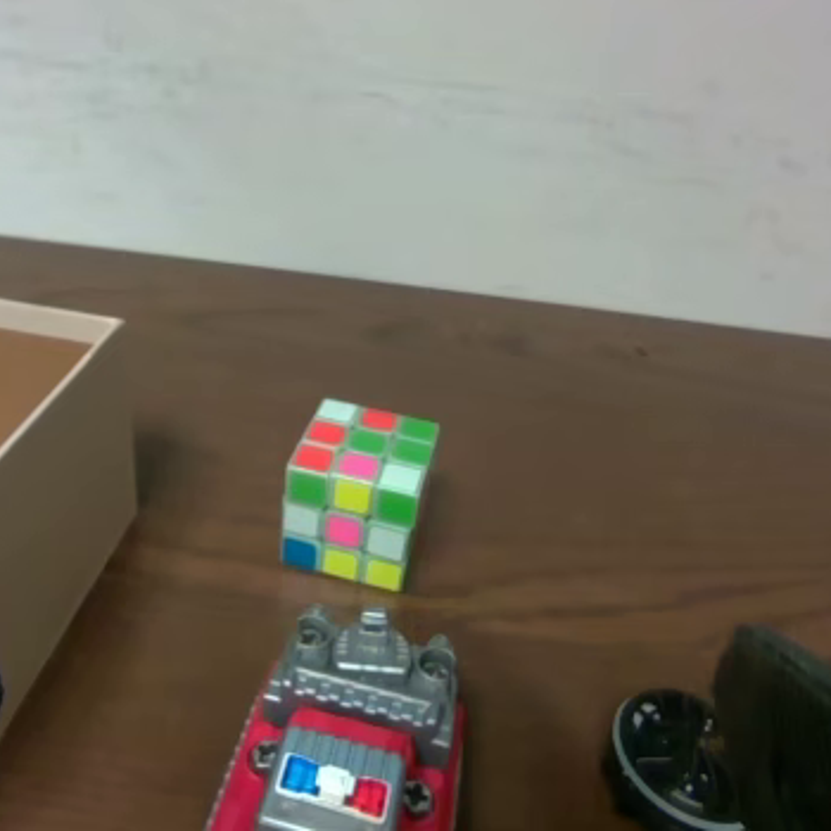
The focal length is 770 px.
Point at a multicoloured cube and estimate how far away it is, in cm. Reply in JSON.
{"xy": [362, 461], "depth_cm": 31.9}
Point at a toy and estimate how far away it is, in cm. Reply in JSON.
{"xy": [350, 744], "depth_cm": 18.2}
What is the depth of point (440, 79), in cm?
53.4
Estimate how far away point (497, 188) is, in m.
0.57
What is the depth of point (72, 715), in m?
0.27
